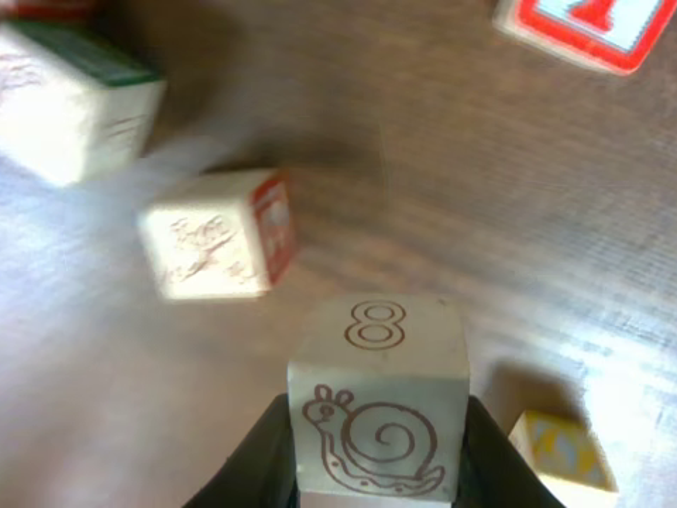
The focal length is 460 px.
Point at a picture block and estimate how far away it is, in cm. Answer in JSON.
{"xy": [377, 366], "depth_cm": 7.8}
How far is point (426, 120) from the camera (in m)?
0.131
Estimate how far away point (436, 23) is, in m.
0.120
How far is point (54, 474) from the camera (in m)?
0.220
